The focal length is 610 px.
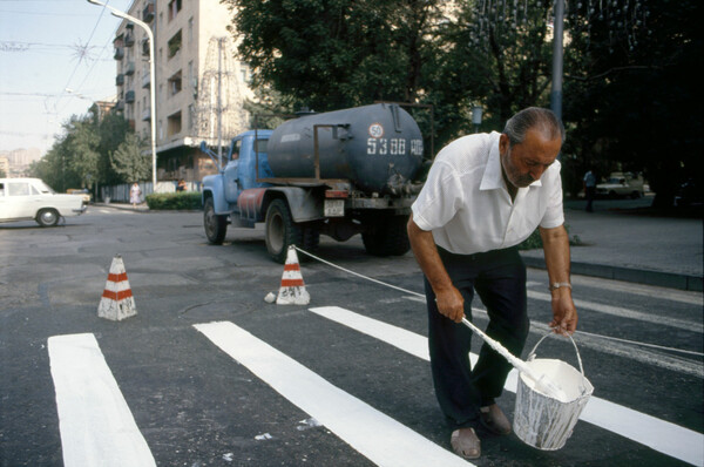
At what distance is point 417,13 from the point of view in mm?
16953

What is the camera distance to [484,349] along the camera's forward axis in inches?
131

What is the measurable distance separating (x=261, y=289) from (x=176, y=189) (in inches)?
1413

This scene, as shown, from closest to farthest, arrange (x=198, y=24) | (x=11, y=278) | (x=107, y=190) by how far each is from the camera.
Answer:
(x=11, y=278)
(x=198, y=24)
(x=107, y=190)

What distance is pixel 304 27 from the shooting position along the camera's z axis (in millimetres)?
16734

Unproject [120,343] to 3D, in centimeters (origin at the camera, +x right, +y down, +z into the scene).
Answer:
(-199, 94, 523)

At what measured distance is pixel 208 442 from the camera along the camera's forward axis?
10.5 ft

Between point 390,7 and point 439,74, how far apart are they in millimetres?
5519

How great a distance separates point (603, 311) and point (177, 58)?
42210 millimetres

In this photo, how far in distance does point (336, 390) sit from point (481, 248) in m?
1.61

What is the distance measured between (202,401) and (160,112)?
49694mm

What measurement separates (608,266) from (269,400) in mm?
6949

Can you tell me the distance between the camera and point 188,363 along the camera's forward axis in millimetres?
4641

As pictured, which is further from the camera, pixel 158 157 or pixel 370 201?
pixel 158 157

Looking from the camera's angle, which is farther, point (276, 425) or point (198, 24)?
point (198, 24)

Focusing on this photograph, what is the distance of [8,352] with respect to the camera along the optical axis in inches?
194

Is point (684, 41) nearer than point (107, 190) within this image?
Yes

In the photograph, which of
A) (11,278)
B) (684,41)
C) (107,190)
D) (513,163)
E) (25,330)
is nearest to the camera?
(513,163)

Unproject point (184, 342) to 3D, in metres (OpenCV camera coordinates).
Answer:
(-1.45, 0.94, 5.27)

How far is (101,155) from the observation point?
52188 mm

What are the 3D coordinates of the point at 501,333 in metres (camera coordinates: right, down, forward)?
(0.78, 0.53, 3.18)

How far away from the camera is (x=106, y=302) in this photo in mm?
6164

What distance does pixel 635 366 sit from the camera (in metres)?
4.63
